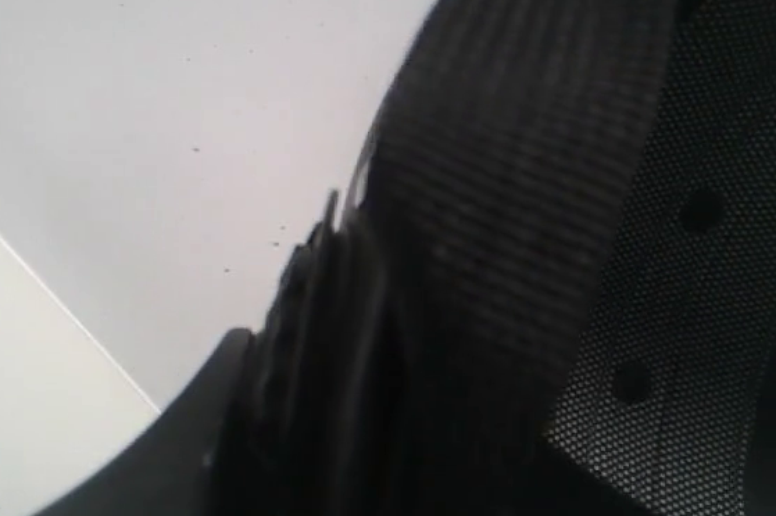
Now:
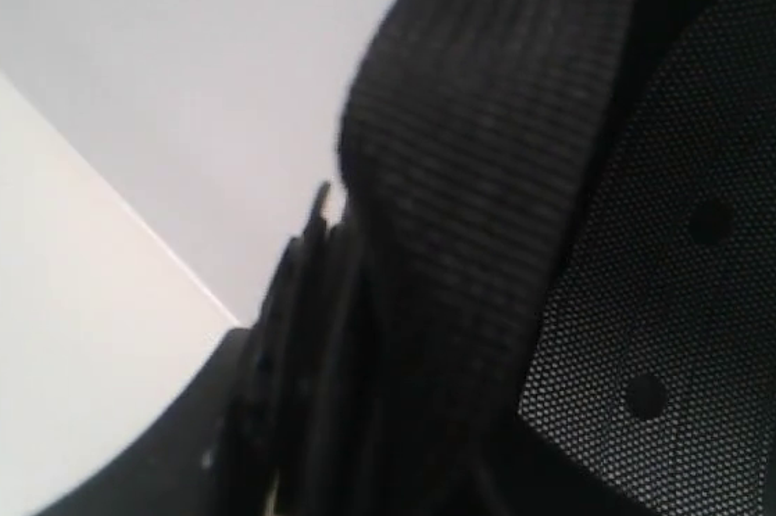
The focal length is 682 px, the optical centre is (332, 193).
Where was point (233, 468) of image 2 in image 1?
on the gripper
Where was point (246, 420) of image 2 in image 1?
on the gripper
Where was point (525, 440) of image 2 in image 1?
on the gripper
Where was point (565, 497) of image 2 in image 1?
on the gripper
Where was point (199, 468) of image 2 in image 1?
on the gripper
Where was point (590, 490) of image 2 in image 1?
on the gripper
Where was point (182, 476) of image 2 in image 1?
on the gripper
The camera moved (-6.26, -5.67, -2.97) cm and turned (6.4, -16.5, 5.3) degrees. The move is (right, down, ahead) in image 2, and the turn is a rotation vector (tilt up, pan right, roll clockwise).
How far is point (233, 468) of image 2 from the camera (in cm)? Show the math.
Match in image 1: it moves with the camera, so can't triangulate
Depth by eye ≈ 8.5 cm
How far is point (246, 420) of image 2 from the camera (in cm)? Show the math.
Match in image 1: it moves with the camera, so can't triangulate
Depth by eye ≈ 9.4 cm
